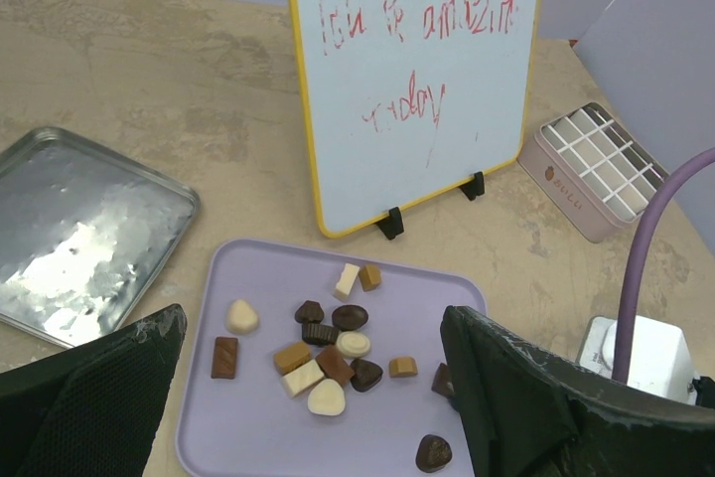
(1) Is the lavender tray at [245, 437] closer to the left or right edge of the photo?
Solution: Left.
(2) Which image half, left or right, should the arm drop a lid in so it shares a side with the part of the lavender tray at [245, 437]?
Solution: Left.
